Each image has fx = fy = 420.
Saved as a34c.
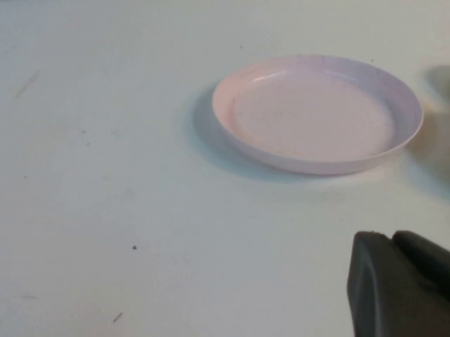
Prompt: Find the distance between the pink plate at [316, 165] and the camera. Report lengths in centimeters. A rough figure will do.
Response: 32 centimeters

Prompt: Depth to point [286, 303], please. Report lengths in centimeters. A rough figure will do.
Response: 25 centimeters

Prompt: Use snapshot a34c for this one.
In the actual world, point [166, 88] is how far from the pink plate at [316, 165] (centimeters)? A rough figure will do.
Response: 20 centimeters

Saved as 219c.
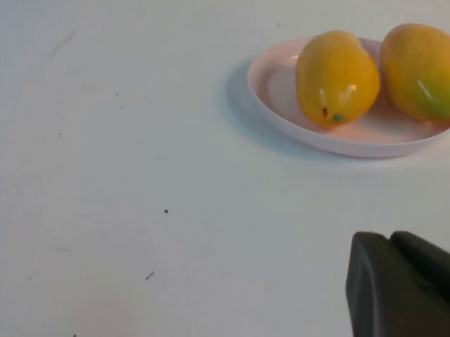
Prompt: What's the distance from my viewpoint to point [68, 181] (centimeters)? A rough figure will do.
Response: 30 centimeters

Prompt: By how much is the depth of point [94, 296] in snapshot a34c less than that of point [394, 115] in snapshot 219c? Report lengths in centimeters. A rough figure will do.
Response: 11 centimeters

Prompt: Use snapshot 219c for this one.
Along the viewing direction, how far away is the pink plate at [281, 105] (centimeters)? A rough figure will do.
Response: 38 centimeters

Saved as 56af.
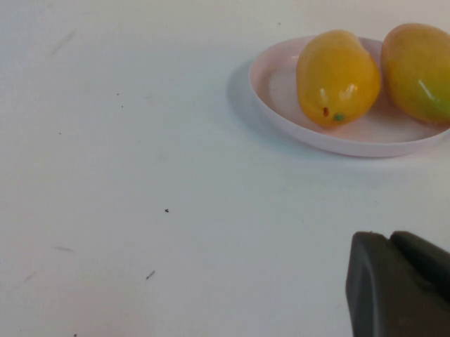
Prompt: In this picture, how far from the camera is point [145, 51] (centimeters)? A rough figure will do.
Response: 45 centimeters

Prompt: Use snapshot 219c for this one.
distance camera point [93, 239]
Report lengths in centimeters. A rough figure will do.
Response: 26 centimeters

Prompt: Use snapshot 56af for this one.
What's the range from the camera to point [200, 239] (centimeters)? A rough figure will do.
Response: 27 centimeters

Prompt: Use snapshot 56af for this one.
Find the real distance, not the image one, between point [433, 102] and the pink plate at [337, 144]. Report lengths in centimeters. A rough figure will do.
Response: 8 centimeters

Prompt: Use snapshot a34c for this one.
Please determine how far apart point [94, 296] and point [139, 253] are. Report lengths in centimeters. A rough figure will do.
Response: 4 centimeters

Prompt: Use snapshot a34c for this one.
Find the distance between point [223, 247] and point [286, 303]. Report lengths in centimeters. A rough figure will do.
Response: 6 centimeters

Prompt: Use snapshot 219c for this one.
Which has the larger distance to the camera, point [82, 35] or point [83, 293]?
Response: point [82, 35]

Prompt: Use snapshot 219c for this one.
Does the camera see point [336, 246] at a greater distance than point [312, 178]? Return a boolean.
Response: false

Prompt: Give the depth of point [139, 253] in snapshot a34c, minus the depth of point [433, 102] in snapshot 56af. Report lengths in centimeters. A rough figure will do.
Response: -5 centimeters

